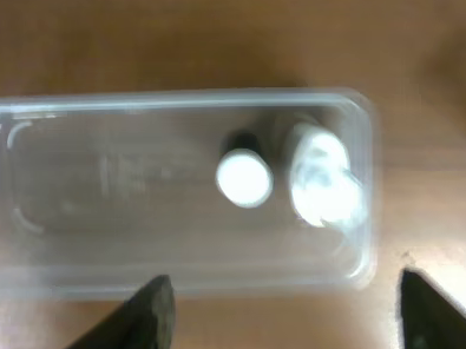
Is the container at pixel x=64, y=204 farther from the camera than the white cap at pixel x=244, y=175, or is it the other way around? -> The container
